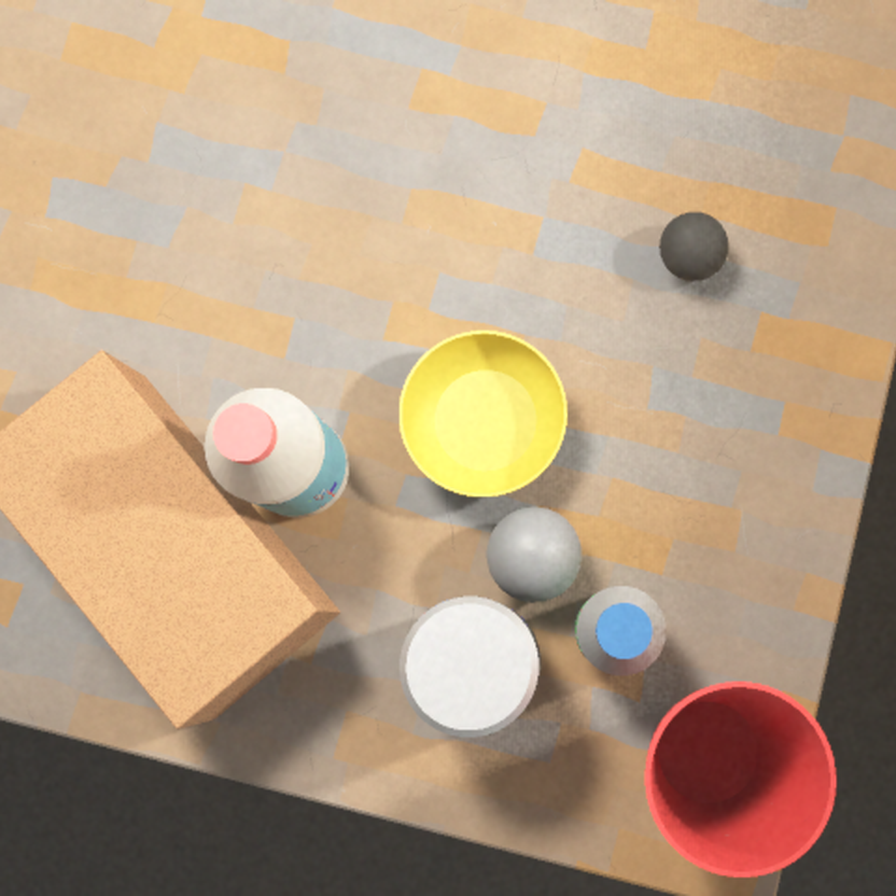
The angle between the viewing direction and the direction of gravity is 9°.
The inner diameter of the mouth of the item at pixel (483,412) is 10 centimetres.
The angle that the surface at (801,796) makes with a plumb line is 6°.
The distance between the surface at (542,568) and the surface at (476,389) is 13 centimetres.
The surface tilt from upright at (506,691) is 90°.
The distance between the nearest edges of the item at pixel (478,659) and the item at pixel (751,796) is 7 centimetres.
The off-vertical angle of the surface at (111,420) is 90°.
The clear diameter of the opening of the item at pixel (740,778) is 9 centimetres.
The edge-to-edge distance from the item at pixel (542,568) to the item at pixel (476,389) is 1 centimetre.
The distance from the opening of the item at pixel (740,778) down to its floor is 14 centimetres.
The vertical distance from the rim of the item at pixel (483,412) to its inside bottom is 3 centimetres.
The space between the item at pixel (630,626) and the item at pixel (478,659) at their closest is 2 centimetres.
